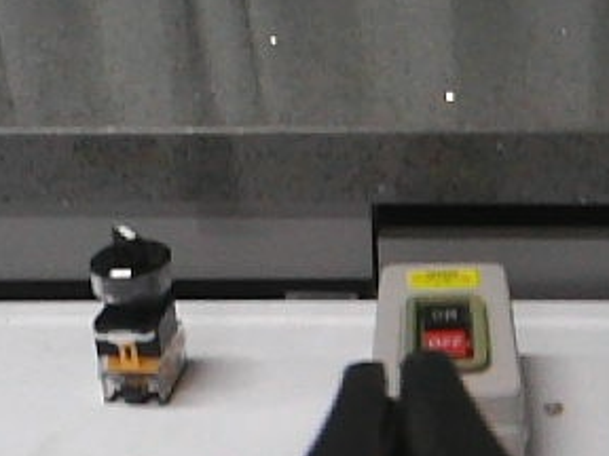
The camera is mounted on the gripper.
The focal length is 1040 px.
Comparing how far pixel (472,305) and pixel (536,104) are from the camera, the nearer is pixel (472,305).
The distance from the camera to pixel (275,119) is 52.4 cm.
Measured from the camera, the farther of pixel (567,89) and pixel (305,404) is pixel (567,89).
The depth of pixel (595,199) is 49.9 cm.
